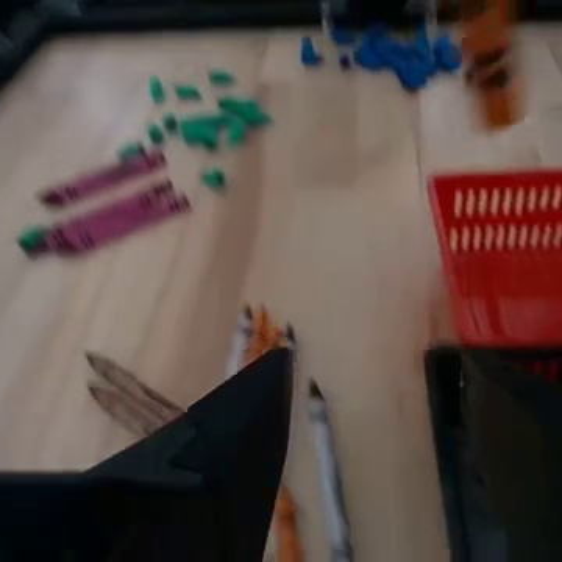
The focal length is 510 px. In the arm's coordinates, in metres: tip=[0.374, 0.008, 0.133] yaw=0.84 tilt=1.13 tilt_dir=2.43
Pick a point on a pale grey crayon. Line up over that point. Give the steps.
Pale grey crayon: pixel (325, 455)
Going straight down, the gripper lands: below the image
Error right in the image: about -0.024 m
Error up in the image: about 0.044 m
Image right, in the arm's axes = (cos(yaw), sin(yaw)) = (cos(0.84), sin(0.84)) = (0.667, 0.745)
Image up, in the arm's axes = (-sin(yaw), cos(yaw)) = (-0.745, 0.667)
Move = error right * image right + error up * image up = -0.024 * (0.667, 0.745) + 0.044 * (-0.745, 0.667) = (-0.049, 0.011) m
Target = tip + move = (0.374, 0.008) + (-0.049, 0.011) = (0.325, 0.019) m
Distance to move = sqrt((-0.049)^2 + 0.011^2) = 0.050 m
Lined up to begin with (within 0.02 m)? 0.050 >= 0.02, so no
